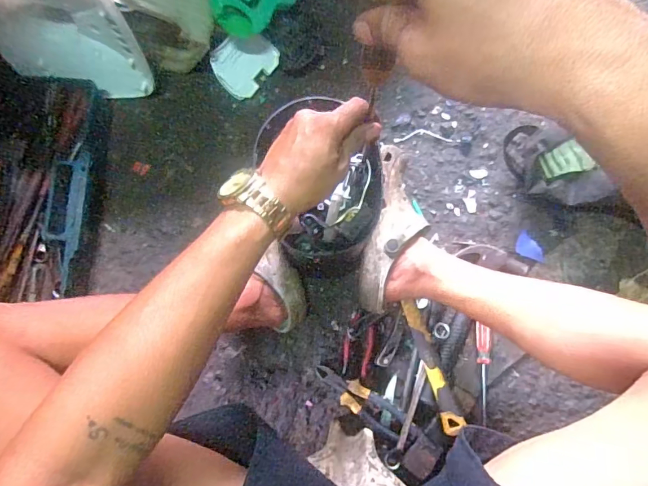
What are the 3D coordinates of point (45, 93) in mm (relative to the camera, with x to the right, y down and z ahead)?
(-464, -249, 702)

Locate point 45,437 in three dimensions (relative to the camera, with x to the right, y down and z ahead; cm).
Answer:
(-16.7, 11.7, 25.4)

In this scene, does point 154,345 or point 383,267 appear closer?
point 154,345

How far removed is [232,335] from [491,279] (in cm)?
42.5

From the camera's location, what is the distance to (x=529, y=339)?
530mm

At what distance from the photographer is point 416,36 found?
18.9cm

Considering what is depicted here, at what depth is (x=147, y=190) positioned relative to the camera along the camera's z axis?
2.501 feet

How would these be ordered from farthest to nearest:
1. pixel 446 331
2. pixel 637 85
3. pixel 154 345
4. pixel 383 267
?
1. pixel 446 331
2. pixel 383 267
3. pixel 154 345
4. pixel 637 85

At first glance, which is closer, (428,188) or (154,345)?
(154,345)

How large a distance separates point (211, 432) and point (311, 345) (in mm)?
301

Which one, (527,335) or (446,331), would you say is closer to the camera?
(527,335)

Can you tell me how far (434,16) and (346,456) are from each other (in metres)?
0.60

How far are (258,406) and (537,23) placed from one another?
0.69m

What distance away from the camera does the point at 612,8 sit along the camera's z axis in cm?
16.2

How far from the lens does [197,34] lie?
0.68m

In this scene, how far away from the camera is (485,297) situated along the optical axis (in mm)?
574

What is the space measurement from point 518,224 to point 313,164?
52.0cm

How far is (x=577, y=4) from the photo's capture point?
6.25 inches

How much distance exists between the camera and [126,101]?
0.75 m

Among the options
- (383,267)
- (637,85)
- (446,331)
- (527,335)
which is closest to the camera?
(637,85)

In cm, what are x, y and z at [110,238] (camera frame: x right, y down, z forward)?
(-37.8, -0.8, 74.9)

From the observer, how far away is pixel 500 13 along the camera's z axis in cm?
16.4

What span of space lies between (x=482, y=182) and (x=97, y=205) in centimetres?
68.9
